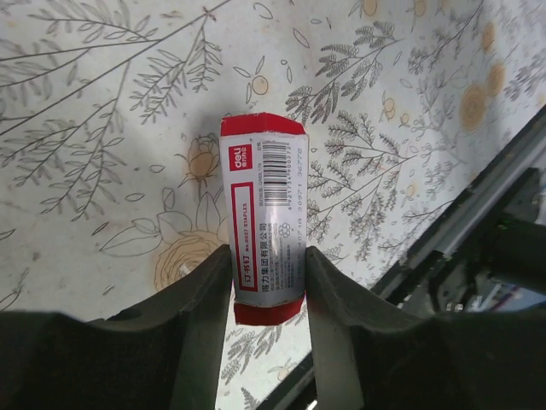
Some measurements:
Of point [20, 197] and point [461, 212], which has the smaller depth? The nearer one is point [20, 197].
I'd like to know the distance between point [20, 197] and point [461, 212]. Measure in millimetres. My estimate is 346 mm.
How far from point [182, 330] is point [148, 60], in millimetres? ~113 mm
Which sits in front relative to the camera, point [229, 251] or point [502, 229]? Point [229, 251].
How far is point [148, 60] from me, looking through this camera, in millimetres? Approximately 134 mm.
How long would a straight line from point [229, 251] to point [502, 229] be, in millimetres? My estimate is 297 mm.
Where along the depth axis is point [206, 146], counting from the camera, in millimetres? 156 mm from the camera.
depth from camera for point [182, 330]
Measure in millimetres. Estimated at 67 mm.
